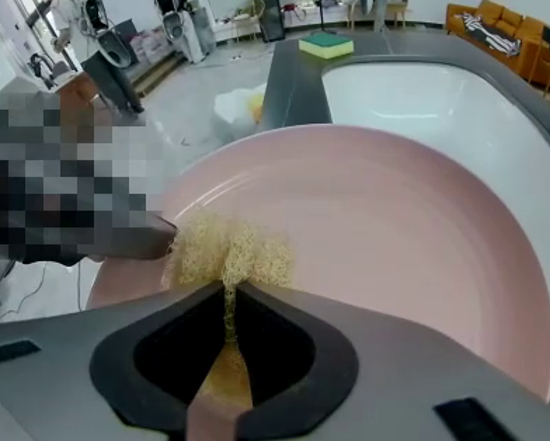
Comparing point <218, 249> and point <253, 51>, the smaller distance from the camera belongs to point <218, 249>.
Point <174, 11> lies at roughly 1775 mm from the camera.
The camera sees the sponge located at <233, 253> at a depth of 115 mm.
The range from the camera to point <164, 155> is 1427 mm.
